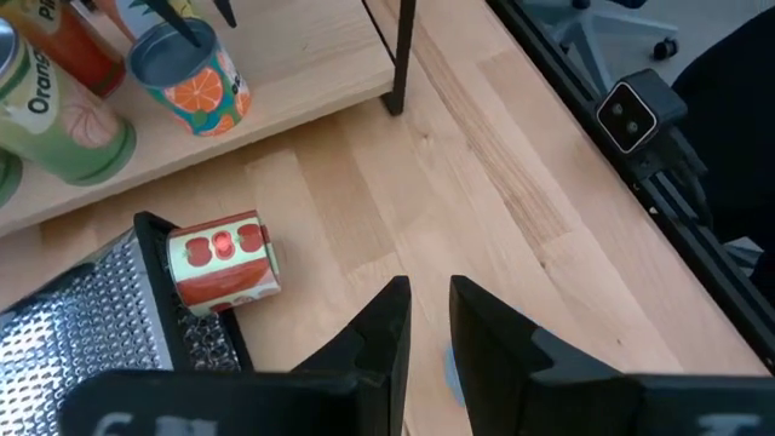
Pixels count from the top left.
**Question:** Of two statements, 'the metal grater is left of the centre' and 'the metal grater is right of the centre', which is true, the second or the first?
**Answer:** The first.

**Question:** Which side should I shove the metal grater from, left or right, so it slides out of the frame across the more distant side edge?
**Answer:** Left.

